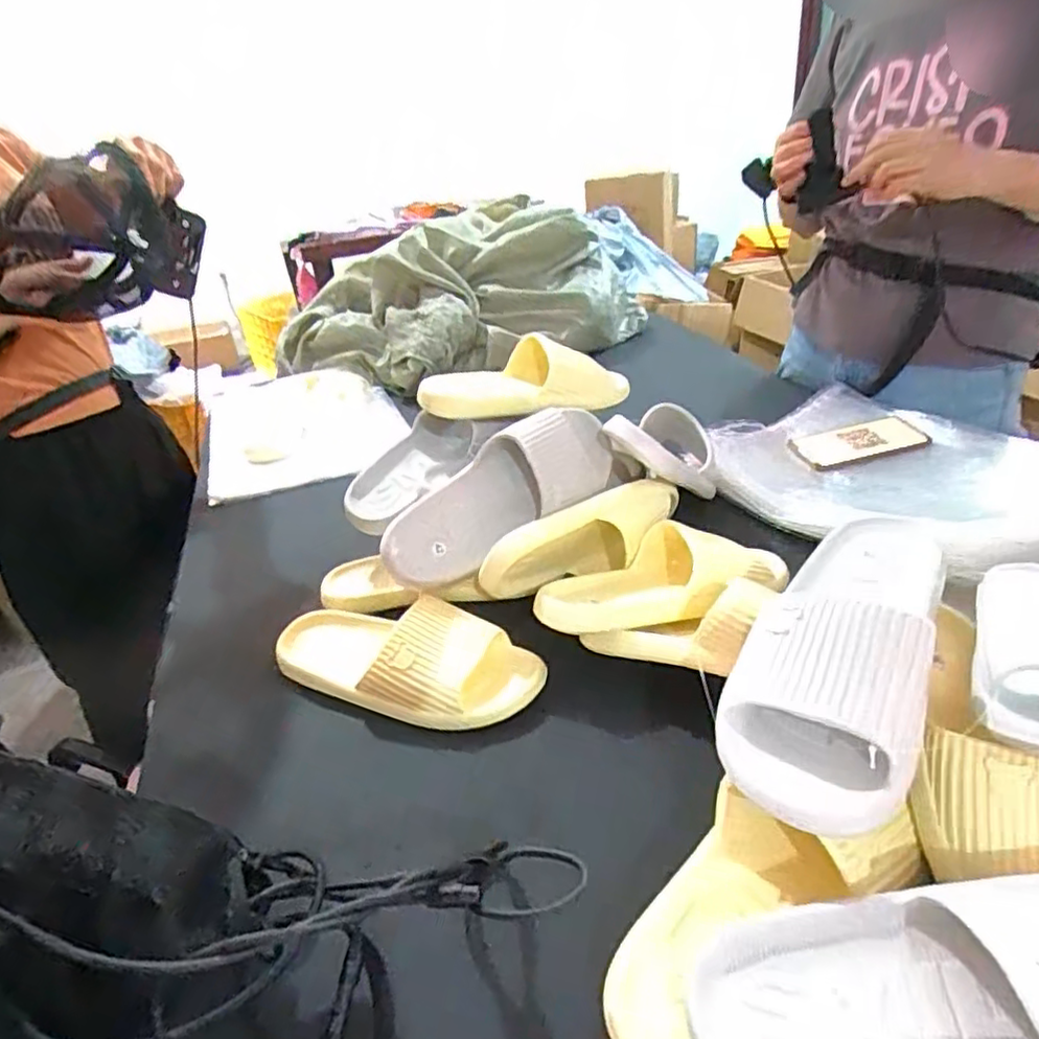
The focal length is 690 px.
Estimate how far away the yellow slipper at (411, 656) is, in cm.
63.4
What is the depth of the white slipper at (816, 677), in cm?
45.2
